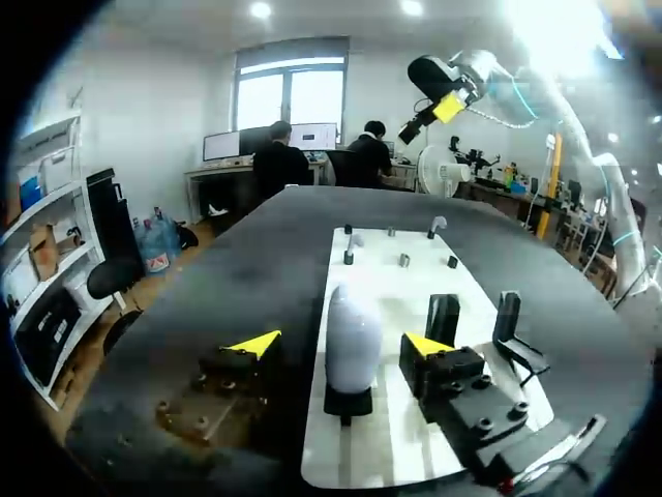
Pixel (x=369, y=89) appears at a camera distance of 2.17m.
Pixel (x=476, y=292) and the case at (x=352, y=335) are 0.17m apart.
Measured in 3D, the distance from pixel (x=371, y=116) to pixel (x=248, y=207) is 2.05m.
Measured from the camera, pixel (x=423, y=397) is 0.07m away.
